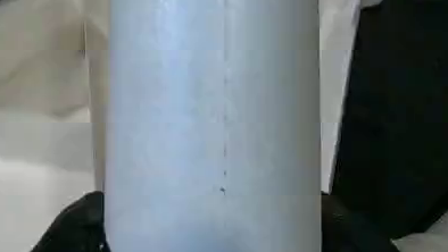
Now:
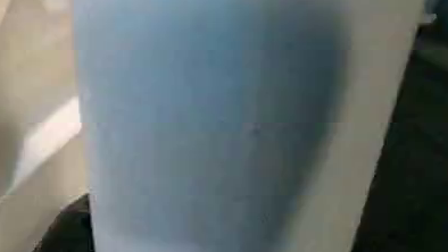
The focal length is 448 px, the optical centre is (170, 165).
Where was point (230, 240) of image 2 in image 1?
out of view
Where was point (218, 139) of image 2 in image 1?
out of view
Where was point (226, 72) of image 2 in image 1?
out of view
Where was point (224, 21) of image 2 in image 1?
out of view
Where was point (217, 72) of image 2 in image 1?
out of view
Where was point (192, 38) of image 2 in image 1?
out of view
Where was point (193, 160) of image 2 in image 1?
out of view
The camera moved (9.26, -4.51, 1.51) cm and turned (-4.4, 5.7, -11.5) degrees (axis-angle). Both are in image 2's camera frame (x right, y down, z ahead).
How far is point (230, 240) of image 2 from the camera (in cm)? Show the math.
Same point in image 1: out of view, so can't triangulate
Depth by eye ≈ 5.6 cm
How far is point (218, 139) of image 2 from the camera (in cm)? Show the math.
Same point in image 1: out of view, so can't triangulate
Depth by eye ≈ 5.0 cm
